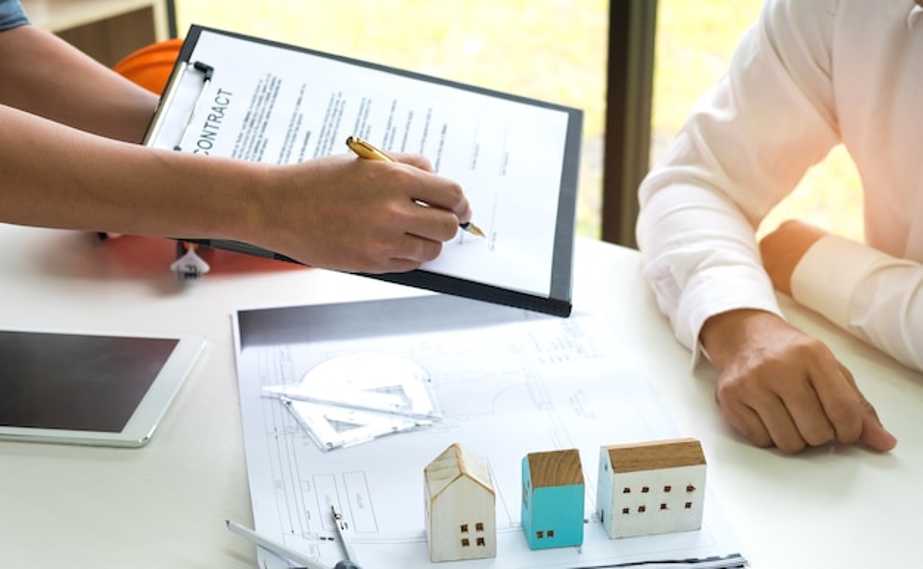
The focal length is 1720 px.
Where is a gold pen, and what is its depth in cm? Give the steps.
Pixel: (385, 158)
Endpoints: (348, 137), (482, 236)
Size in the image = √((482 − 348)² + (236 − 137)²) = 167 px
True size ≈ 11.3 cm
Depth = focal length × true size ÷ size in the image = 1720 × 11.3 ÷ 167 = 116.4 cm
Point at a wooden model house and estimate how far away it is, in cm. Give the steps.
Pixel: (460, 507)
Endpoints: (454, 444), (463, 559)
Size in the image = √((463 − 454)² + (559 − 444)²) = 115 px
True size ≈ 7.1 cm
Depth = focal length × true size ÷ size in the image = 1720 × 7.1 ÷ 115 = 106.2 cm
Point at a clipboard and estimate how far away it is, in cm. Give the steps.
Pixel: (395, 120)
Endpoints: (174, 67), (572, 223)
Size in the image = √((572 − 174)² + (223 − 67)²) = 427 px
True size ≈ 32.2 cm
Depth = focal length × true size ÷ size in the image = 1720 × 32.2 ÷ 427 = 129.7 cm
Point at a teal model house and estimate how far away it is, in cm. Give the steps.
Pixel: (553, 498)
Endpoints: (552, 451), (553, 546)
Size in the image = √((553 − 552)² + (546 − 451)²) = 95 px
True size ≈ 5.8 cm
Depth = focal length × true size ÷ size in the image = 1720 × 5.8 ÷ 95 = 105.0 cm
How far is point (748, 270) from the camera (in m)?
1.351
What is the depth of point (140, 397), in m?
1.251
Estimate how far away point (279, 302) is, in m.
1.405
